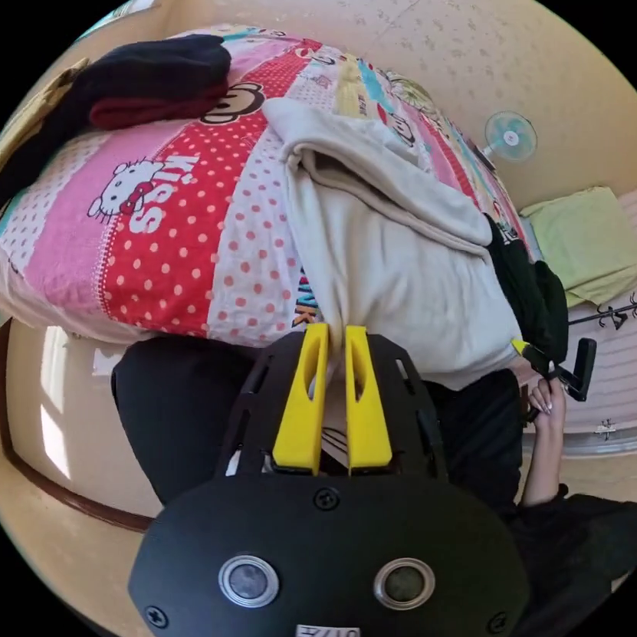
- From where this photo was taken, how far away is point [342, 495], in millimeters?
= 44
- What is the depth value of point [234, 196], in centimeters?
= 20.4
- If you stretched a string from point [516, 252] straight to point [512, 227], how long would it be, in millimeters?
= 654
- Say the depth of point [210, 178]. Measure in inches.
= 7.8
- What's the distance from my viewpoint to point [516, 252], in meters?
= 0.424
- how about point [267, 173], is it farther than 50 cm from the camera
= no
